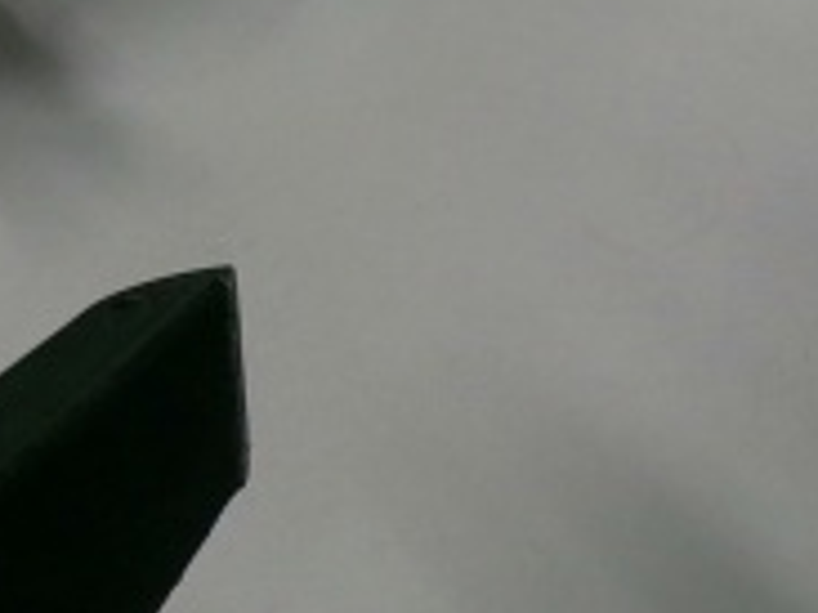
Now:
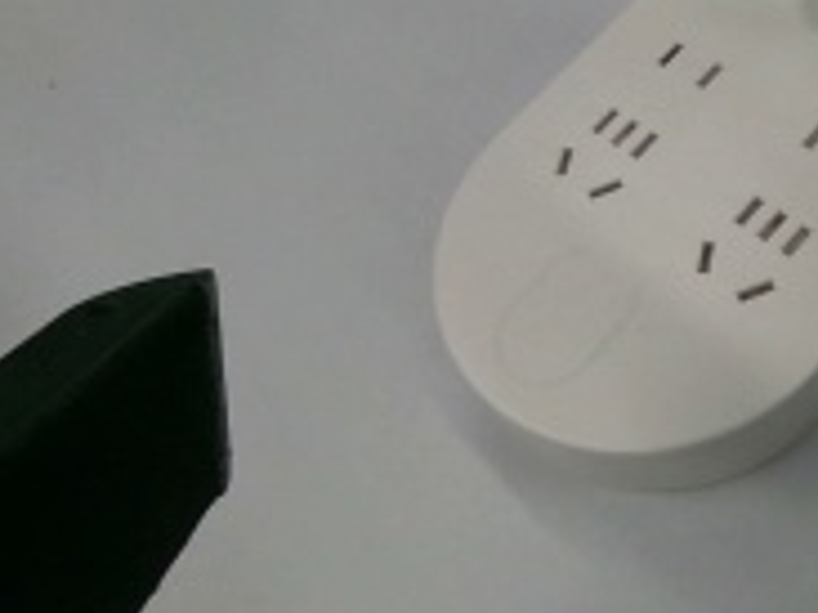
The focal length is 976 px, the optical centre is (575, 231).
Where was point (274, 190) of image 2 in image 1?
out of view
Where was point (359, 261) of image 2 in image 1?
out of view
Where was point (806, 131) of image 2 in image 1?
out of view
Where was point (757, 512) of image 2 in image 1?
out of view
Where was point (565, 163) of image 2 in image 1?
out of view
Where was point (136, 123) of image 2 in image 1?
out of view
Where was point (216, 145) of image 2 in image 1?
out of view
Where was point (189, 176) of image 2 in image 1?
out of view
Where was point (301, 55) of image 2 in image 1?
out of view
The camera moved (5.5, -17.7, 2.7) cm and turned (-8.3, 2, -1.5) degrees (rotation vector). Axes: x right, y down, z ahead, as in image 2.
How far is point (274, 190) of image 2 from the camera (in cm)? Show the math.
In image 1: out of view, so can't triangulate
Estimated depth ~ 29.3 cm
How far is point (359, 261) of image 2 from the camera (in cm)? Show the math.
In image 1: out of view, so can't triangulate
Estimated depth ~ 27.2 cm
